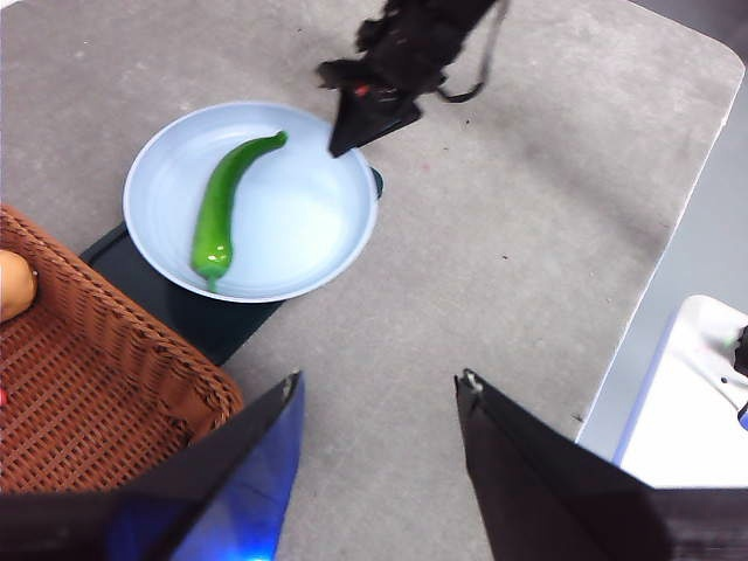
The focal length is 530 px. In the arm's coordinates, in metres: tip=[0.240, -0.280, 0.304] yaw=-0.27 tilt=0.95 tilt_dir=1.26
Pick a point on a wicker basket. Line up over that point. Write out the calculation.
Wicker basket: at (110, 392)
Going straight down, the gripper lands at: (356, 551)
Gap right in the picture ≈ -0.187 m
Gap up in the picture ≈ 0.103 m
Picture right, in the arm's axes = (cos(yaw), sin(yaw)) = (cos(-0.27), sin(-0.27)) = (0.964, -0.267)
Picture up, in the arm's axes = (-sin(yaw), cos(yaw)) = (0.267, 0.964)
Move = gap right × picture right + gap up × picture up = -0.187 × (0.964, -0.267) + 0.103 × (0.267, 0.964) = (-0.153, 0.149) m
New position = tip + move = (0.240, -0.280) + (-0.153, 0.149) = (0.087, -0.131) m
Distance to move = √((-0.153)² + 0.149²) = 0.214 m
Lined up to begin with (within 0.02 m)? 0.214 ≥ 0.02, so no
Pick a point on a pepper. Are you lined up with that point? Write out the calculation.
Pepper: at (212, 248)
Going straight down, the gripper lands at: (356, 551)
Gap right in the picture ≈ -0.127 m
Gap up in the picture ≈ 0.219 m
Picture right, in the arm's axes = (cos(yaw), sin(yaw)) = (cos(-0.27), sin(-0.27)) = (0.964, -0.267)
Picture up, in the arm's axes = (-sin(yaw), cos(yaw)) = (0.267, 0.964)
Move = gap right × picture right + gap up × picture up = -0.127 × (0.964, -0.267) + 0.219 × (0.267, 0.964) = (-0.064, 0.245) m
New position = tip + move = (0.240, -0.280) + (-0.064, 0.245) = (0.176, -0.035) m
Distance to move = √((-0.064)² + 0.245²) = 0.253 m
Lined up (within 0.02 m)? 0.253 ≥ 0.02, so no
